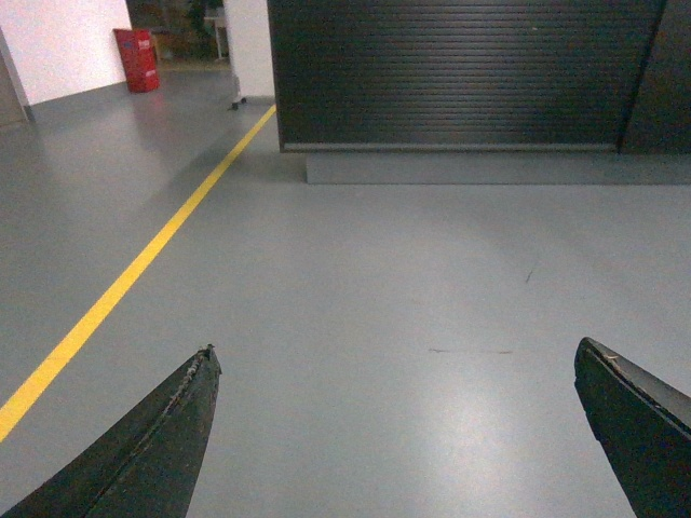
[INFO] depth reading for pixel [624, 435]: 0.082 m
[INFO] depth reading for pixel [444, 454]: 0.732 m
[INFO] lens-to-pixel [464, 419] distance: 0.783 m
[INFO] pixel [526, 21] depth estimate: 1.561 m
